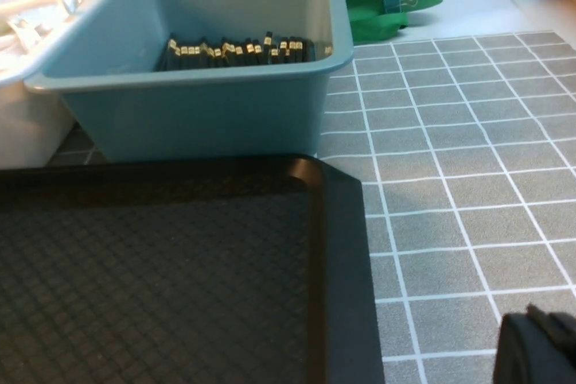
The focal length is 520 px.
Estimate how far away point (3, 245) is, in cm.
35.9
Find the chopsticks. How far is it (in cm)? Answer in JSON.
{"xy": [238, 51], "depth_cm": 57.8}
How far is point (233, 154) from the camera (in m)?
0.42
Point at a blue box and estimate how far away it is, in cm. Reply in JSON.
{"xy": [198, 114], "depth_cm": 37.9}
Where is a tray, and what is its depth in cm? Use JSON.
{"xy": [140, 287], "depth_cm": 32.4}
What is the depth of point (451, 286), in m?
0.32
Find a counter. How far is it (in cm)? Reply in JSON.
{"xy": [514, 172], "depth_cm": 40.9}
